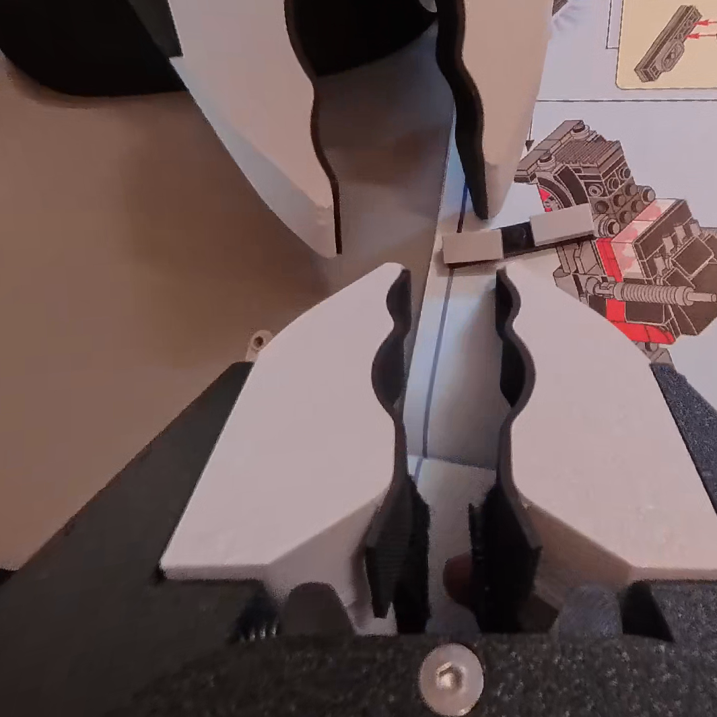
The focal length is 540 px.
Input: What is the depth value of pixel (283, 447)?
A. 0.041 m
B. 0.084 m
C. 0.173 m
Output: B. 0.084 m
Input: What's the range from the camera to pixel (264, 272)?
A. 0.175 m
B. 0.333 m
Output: A. 0.175 m
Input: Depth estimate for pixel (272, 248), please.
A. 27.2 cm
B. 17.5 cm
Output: B. 17.5 cm
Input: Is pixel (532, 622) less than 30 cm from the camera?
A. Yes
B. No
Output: A. Yes
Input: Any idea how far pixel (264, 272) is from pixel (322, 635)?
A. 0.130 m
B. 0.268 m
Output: A. 0.130 m
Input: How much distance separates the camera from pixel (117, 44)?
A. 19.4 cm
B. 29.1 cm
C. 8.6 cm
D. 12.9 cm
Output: A. 19.4 cm
